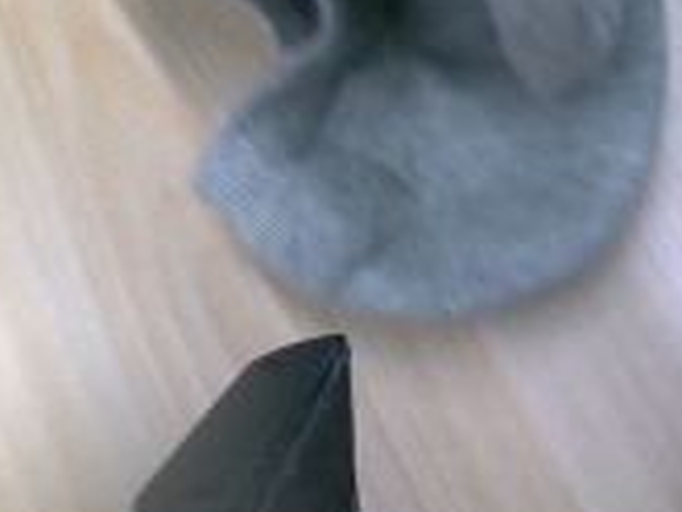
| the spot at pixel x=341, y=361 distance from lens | 9.7 centimetres. |
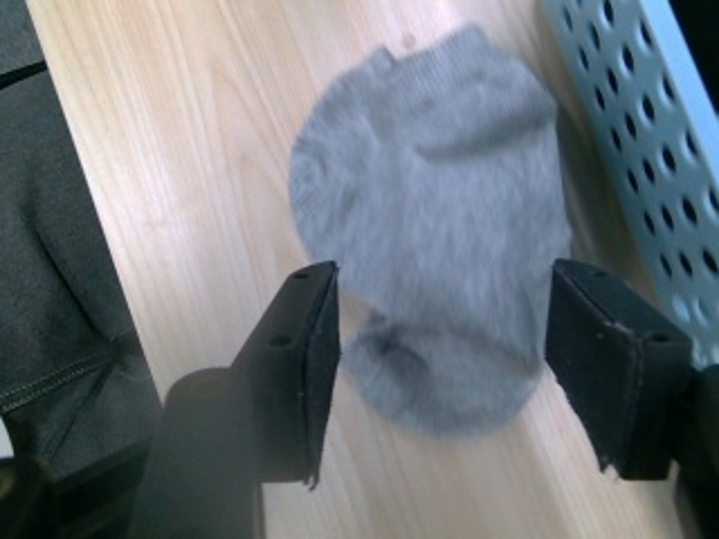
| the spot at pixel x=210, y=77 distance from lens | 20.9 centimetres. |
